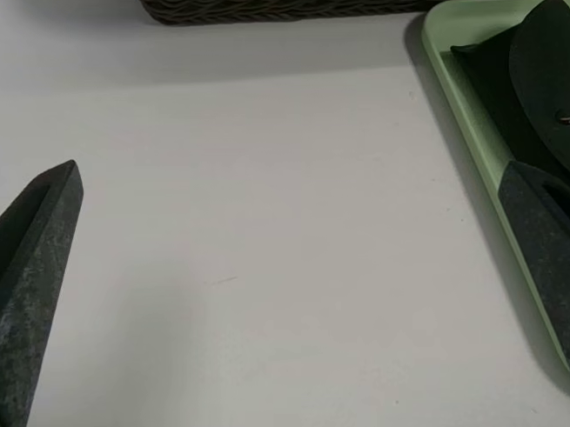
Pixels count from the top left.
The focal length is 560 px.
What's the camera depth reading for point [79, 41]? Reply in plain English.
From where the picture was taken, point [79, 41] is about 335 millimeters away.
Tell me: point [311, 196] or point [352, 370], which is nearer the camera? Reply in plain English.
Of point [311, 196] and point [352, 370], nearest the camera position is point [352, 370].
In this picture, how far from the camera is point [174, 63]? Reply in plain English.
Point [174, 63] lies at roughly 336 millimeters from the camera.
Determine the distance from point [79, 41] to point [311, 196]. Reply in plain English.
Point [311, 196] lies at a distance from point [79, 41] of about 175 millimeters.
